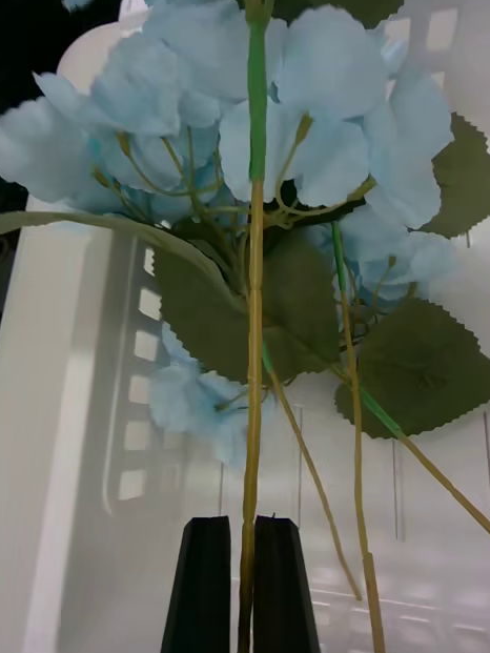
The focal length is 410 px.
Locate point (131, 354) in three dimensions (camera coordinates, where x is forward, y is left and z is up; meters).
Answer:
(0.233, 0.064, -0.016)

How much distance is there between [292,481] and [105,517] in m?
0.115

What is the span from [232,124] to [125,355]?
5.27 inches

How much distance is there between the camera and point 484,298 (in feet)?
0.849

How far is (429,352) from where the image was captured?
24.7 centimetres

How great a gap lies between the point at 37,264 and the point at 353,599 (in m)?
0.359

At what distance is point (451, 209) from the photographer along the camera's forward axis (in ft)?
0.891

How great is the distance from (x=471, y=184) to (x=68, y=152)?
0.801 ft

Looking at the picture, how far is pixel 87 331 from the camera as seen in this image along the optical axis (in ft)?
0.688

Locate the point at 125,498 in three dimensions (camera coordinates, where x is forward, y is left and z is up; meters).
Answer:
(0.224, 0.065, -0.094)

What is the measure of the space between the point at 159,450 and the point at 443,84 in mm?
299

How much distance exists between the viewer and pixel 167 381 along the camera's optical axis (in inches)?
9.61

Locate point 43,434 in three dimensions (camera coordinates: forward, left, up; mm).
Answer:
(327, 161, -87)

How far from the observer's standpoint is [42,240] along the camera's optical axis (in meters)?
0.381

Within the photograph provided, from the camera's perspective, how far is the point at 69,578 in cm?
18.4

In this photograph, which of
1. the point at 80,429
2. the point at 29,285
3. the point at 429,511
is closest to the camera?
the point at 80,429

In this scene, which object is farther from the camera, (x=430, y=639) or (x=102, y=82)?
(x=430, y=639)

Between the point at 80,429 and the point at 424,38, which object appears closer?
the point at 80,429

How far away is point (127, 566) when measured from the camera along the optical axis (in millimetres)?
220

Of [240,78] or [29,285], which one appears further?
[29,285]

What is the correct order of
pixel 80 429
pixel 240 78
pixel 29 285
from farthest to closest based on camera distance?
pixel 29 285
pixel 80 429
pixel 240 78

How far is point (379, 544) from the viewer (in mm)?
240
